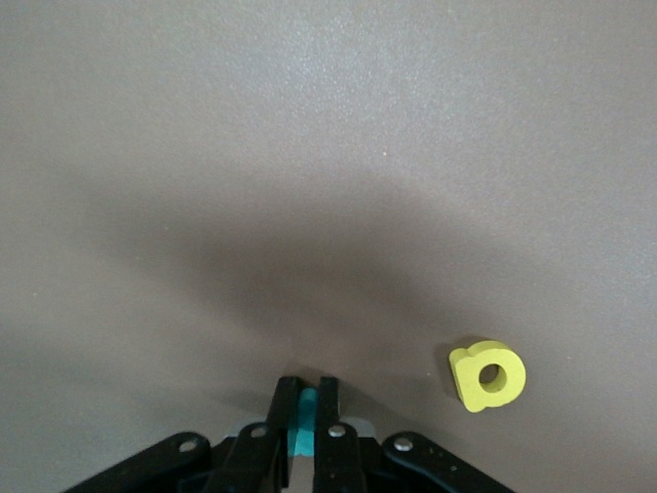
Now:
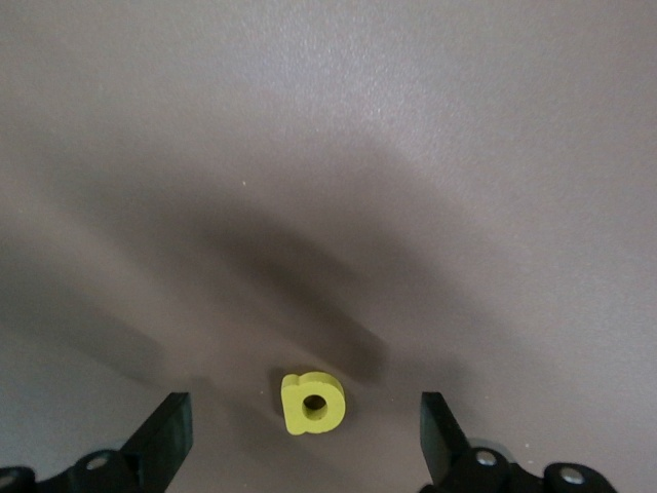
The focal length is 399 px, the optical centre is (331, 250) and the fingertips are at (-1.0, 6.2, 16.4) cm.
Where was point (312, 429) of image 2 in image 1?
[493, 403]
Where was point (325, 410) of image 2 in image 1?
[504, 379]
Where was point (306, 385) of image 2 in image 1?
[480, 355]
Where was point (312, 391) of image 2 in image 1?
[488, 361]
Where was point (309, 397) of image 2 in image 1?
[486, 367]
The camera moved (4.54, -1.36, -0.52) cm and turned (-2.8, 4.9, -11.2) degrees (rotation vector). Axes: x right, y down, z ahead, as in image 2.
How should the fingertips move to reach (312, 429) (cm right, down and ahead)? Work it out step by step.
Match in image 1: (493, 403)
Lens distortion: small
Corrected for the turn = (493, 403) rotated by (2.8, -4.9, 11.2) degrees = (423, 401)
Parallax in x = 423 - 312 = 111 px
Pixels from centre = 423 - 331 = 92 px
Depth = (focal length · move right - pixels from centre · move ahead) / parallax = (399 · 4.54 - 92 · (-0.52)) / 111 = (1811.46 - (-47.84)) / 111 = 1859.3 / 111 = 16.8 cm
Right of the camera = (x - centre x) · depth / focal length = (312 - 331) · 16.8 / 399 = -0.8 cm
Down from the camera = (y - centre y) · depth / focal length = (429 - 250) · 16.8 / 399 = 7.5 cm
Offset = (right, down, depth) - fingertips = (-0.8, 7.5, 16.8) - (-1.0, 6.2, 16.4) = (0.2, 1.3, 0.4) cm
Would closing now pinch that exact spot? maybe
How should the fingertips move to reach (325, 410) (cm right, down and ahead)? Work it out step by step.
Match in image 1: (504, 379)
Lens distortion: small
Corrected for the turn = (504, 379) rotated by (2.8, -4.9, 11.2) degrees = (438, 381)
Parallax in x = 438 - 325 = 113 px
Pixels from centre = 438 - 331 = 107 px
Depth = (focal length · move right - pixels from centre · move ahead) / parallax = (399 · 4.54 - 107 · (-0.52)) / 113 = (1811.46 - (-55.64)) / 113 = 1867.1 / 113 = 16.5 cm
Right of the camera = (x - centre x) · depth / focal length = (325 - 331) · 16.5 / 399 = -0.2 cm
Down from the camera = (y - centre y) · depth / focal length = (410 - 250) · 16.5 / 399 = 6.6 cm
Offset = (right, down, depth) - fingertips = (-0.2, 6.6, 16.5) - (-1.0, 6.2, 16.4) = (0.8, 0.4, 0.1) cm
Would closing now pinch that exact spot? yes
